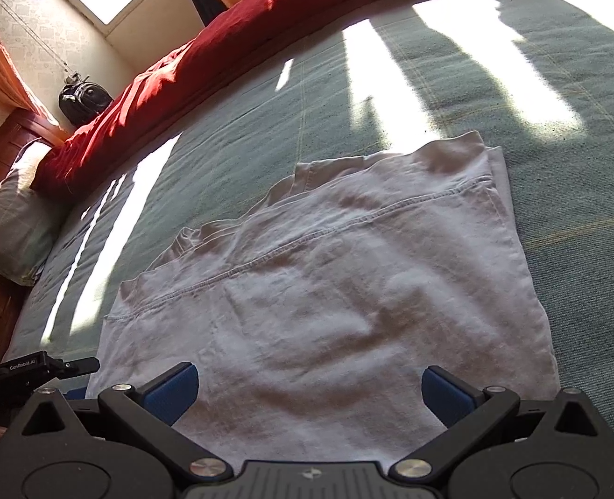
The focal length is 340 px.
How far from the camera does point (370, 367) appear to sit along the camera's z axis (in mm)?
196

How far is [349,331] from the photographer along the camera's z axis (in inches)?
8.52

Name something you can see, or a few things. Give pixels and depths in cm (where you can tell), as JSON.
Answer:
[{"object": "bed", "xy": [580, 120], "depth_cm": 21.8}, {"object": "rolled red duvet", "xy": [192, 68], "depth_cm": 77.3}, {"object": "grey-green pillow", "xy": [11, 227]}]

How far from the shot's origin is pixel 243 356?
0.250m

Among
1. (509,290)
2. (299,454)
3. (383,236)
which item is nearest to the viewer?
(509,290)

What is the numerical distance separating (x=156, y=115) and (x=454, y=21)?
0.776 m

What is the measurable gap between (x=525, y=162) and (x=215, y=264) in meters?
0.296

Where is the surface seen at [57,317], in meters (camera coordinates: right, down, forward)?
(-0.542, 0.130, 0.605)

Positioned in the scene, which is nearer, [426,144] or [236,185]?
[426,144]

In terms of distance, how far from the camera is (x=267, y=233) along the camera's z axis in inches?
12.66

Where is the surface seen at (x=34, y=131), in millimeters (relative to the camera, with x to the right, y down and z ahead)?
(-1349, -635, 1275)

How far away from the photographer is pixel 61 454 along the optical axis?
46 millimetres

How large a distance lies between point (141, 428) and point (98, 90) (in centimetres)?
225.1

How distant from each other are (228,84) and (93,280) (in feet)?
1.781

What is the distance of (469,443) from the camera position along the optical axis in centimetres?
5.7

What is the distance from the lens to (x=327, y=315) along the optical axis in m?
0.231

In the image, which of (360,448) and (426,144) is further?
(426,144)

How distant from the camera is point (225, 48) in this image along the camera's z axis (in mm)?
734
